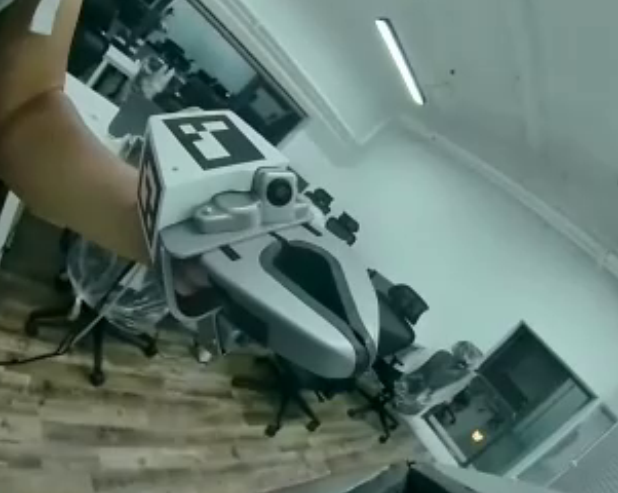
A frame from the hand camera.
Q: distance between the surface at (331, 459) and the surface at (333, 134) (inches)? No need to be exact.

204 inches.

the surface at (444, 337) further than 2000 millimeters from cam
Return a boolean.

True

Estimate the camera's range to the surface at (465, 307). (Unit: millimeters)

3552 millimeters.

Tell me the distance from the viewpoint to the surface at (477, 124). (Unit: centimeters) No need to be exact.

417 centimeters.

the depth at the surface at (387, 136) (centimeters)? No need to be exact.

556 centimeters.

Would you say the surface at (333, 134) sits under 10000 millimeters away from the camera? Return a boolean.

True

